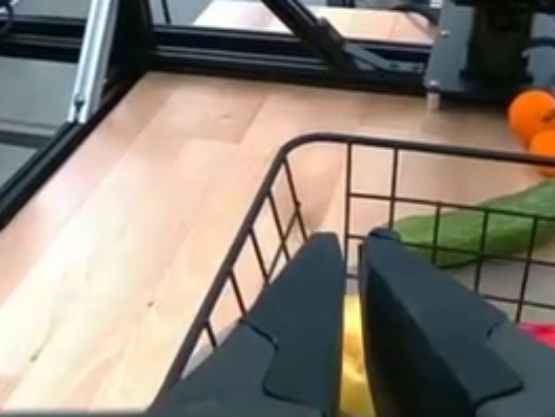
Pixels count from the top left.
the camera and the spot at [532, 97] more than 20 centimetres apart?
yep
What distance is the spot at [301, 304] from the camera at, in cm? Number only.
7.9
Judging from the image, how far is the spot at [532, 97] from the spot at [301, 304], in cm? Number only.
52.3
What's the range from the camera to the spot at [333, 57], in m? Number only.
0.636
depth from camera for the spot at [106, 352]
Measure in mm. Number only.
425
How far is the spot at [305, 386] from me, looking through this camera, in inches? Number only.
2.4
